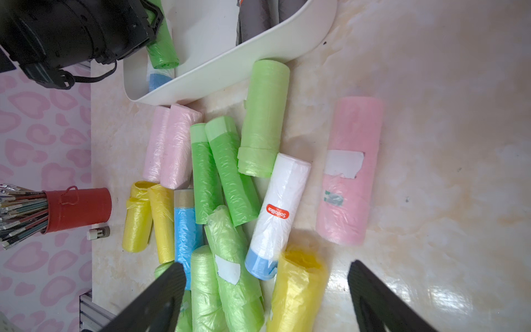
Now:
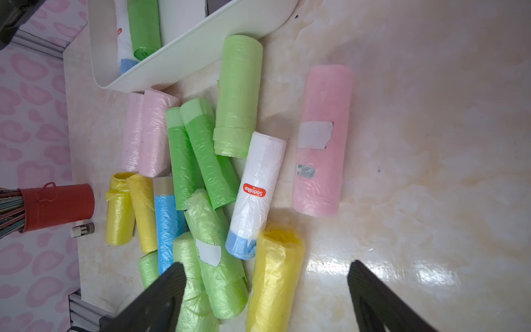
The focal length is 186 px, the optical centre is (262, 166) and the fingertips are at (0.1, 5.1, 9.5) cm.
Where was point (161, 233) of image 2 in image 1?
[179, 245]
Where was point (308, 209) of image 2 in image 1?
[335, 237]
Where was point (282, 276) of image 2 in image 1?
[304, 302]
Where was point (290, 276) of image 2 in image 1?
[312, 302]
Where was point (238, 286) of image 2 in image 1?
[256, 305]
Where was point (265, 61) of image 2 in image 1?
[292, 84]
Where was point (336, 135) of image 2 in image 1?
[366, 165]
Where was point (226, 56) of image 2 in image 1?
[254, 79]
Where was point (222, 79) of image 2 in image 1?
[249, 101]
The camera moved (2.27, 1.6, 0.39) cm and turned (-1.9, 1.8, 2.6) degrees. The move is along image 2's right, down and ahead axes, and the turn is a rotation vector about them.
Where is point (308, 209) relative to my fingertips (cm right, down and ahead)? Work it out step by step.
Match in image 1: (335, 237)
Lens distortion: small
Corrected for the turn = (335, 237) rotated by (1.9, -1.8, -2.6) degrees = (330, 226)
Parallax in x = 330 - 308 = 22 px
Pixels from centre = 330 - 262 = 68 px
Depth = (focal length * move right - pixels from centre * move ahead) / parallax = (186 * 2.27 - 68 * 0.39) / 22 = (422.22 - 26.52) / 22 = 395.7 / 22 = 18.0 cm
Right of the camera ≈ 4.4 cm
Down from the camera ≈ 3.9 cm
From the fingertips = (right, down, depth) - fingertips = (4.4, 3.9, 18.0) - (0.1, 5.1, 9.5) = (4.3, -1.2, 8.5) cm
Between the fingers? no
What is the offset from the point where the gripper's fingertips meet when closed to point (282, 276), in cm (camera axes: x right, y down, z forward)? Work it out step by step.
Match in image 1: (304, 302)
Lens distortion: small
Corrected for the turn = (304, 302) rotated by (1.9, -1.8, -2.6) degrees = (303, 290)
Parallax in x = 303 - 282 = 21 px
Pixels from centre = 303 - 262 = 41 px
Depth = (focal length * move right - pixels from centre * move ahead) / parallax = (186 * 2.27 - 41 * 0.39) / 21 = (422.22 - 15.99) / 21 = 406.23 / 21 = 19.3 cm
Right of the camera ≈ 2.1 cm
Down from the camera ≈ 10.6 cm
From the fingertips = (right, down, depth) - fingertips = (2.1, 10.6, 19.3) - (0.1, 5.1, 9.5) = (2.0, 5.5, 9.8) cm
Between the fingers? no
